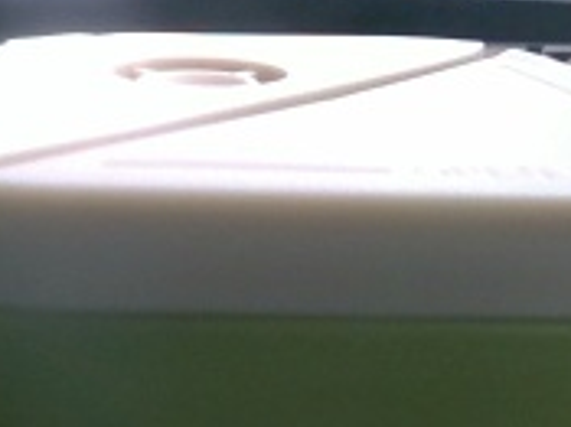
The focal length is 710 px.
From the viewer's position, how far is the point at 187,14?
0.160 metres

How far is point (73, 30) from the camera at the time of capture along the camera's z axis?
0.478 ft

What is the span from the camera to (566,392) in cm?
5.9

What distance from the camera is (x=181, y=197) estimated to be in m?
0.050

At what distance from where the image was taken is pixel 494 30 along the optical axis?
21.3 centimetres

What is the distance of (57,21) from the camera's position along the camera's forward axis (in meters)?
0.143

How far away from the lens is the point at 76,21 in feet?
0.478

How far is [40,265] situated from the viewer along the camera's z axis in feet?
0.163

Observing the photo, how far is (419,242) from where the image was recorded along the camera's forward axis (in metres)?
0.053
